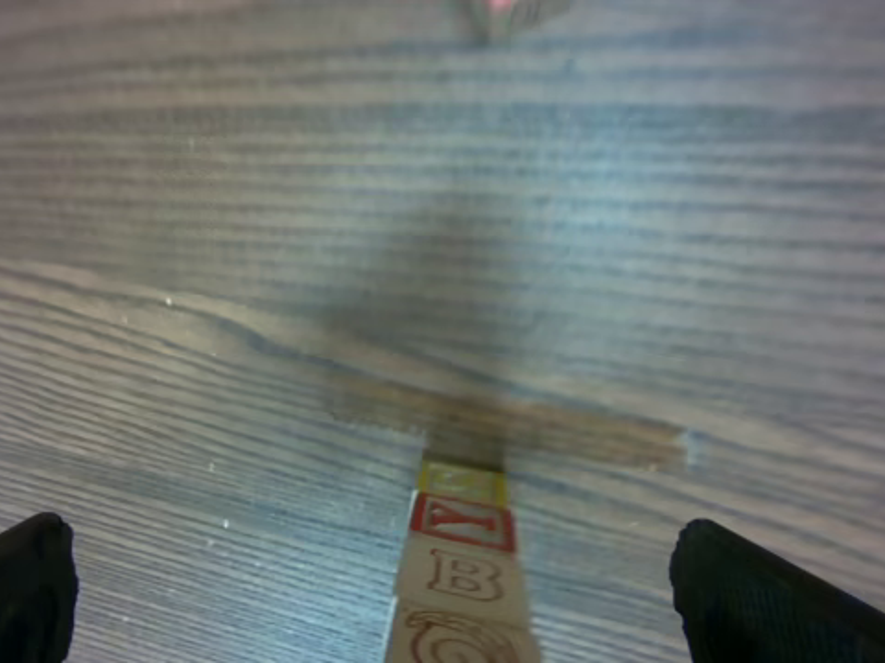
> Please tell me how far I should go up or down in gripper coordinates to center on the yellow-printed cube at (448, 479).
5.9 centimetres down
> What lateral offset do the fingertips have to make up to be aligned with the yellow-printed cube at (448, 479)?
2.0 centimetres to the right
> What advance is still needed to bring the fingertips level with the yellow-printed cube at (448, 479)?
9.0 centimetres
